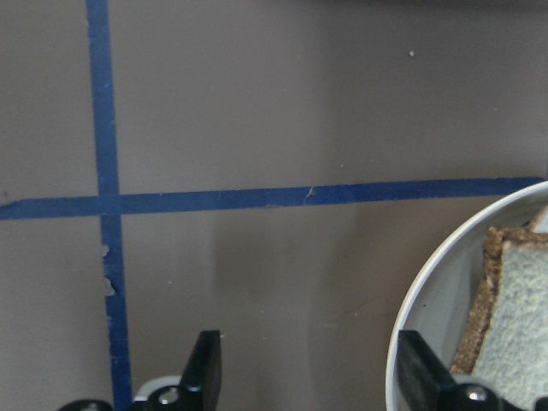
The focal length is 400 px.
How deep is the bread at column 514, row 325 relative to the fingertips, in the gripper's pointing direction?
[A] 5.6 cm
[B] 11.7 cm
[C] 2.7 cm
[C]
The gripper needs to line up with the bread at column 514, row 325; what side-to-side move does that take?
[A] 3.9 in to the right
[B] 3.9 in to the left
[A]
